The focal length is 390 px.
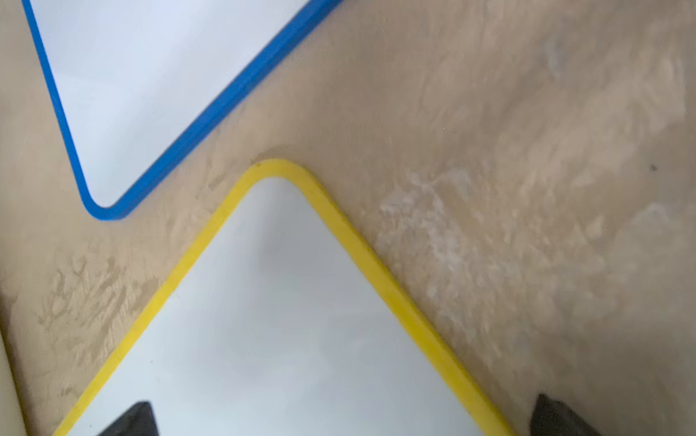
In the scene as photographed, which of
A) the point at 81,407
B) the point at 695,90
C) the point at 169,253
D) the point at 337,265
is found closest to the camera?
the point at 695,90

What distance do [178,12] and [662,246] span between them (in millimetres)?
182

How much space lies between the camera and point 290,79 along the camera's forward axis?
0.14 metres

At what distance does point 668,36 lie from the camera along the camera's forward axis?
89 millimetres

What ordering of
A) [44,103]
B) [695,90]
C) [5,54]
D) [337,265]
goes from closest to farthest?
1. [695,90]
2. [337,265]
3. [44,103]
4. [5,54]

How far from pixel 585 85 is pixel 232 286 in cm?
12.8

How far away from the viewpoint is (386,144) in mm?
121

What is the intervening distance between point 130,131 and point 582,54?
0.17 m

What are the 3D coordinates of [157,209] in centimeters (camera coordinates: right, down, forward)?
(-8.3, -0.4, 16.9)

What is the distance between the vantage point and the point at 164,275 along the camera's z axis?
0.17 metres

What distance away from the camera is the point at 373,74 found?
0.402 ft

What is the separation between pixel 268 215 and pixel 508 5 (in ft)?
0.32

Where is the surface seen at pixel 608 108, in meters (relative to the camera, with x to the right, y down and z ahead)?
(0.063, -0.025, 0.094)

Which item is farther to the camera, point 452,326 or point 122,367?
point 122,367

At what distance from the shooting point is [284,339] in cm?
13.7

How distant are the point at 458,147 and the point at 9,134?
0.861 feet

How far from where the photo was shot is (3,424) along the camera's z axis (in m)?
0.20

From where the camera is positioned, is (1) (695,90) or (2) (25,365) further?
(2) (25,365)

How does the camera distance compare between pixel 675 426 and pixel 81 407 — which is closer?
pixel 675 426

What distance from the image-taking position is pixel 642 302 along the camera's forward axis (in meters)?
0.09

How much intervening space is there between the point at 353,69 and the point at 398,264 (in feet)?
0.20

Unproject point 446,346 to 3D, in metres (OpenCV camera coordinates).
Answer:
(0.028, 0.034, 0.111)

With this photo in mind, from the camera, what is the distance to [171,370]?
6.43 inches
